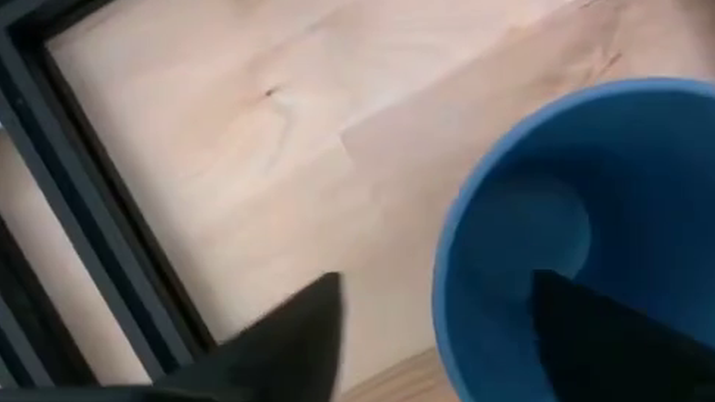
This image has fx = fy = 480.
Q1. Which object lies further away from the lens, pixel (703, 50) or pixel (25, 167)?
A1. pixel (25, 167)

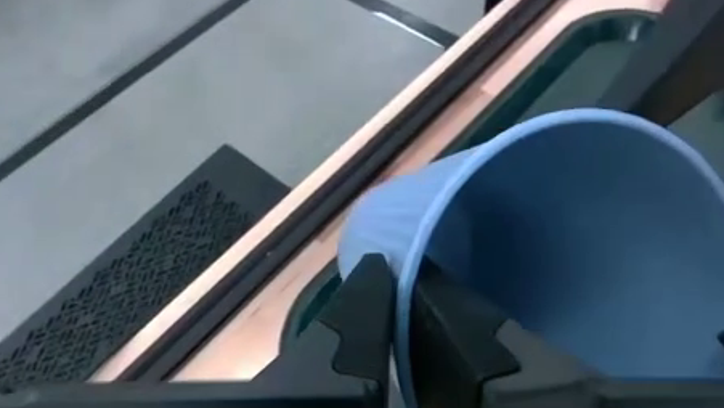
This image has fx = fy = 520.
Q2. Which object lies further away from the lens, pixel (498, 273) or pixel (660, 90)?
A2. pixel (498, 273)

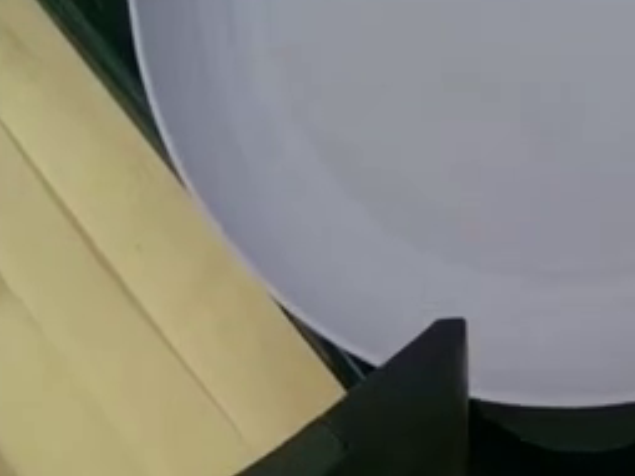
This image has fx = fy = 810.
Q3. Which object lies further away from the lens, pixel (494, 387) or pixel (319, 360)?
A3. pixel (319, 360)

